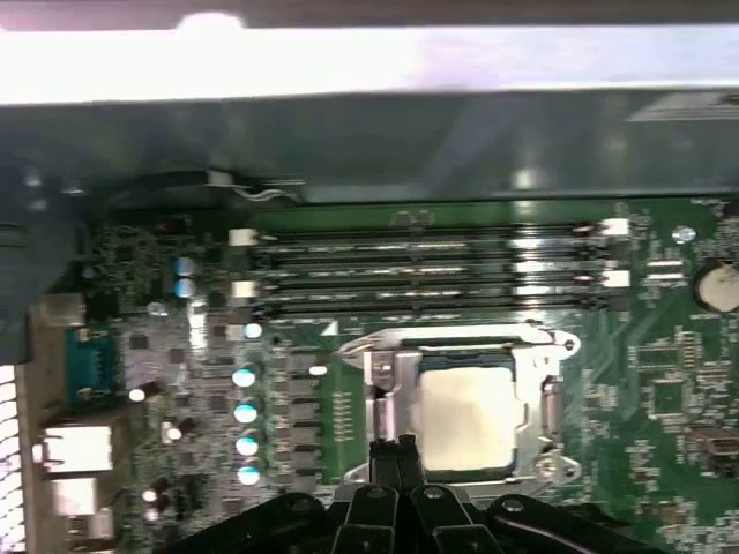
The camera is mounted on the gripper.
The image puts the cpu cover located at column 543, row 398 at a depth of 193mm.
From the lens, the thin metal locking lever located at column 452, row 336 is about 195mm away.
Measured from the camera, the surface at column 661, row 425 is 202mm away.
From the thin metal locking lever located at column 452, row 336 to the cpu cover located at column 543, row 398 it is 47mm.
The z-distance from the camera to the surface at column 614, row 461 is 201mm.
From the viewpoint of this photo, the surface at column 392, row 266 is 194mm away.
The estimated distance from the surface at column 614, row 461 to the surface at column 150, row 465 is 203mm.
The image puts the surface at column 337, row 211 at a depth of 193mm.
